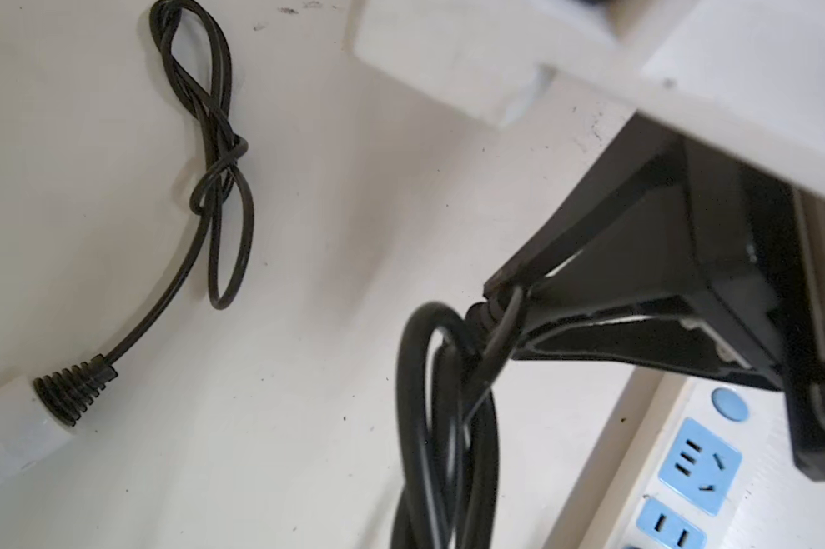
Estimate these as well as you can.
- For a two-finger grasp, how wide is one of the free blue sockets, in cm? Digits only.
= 3
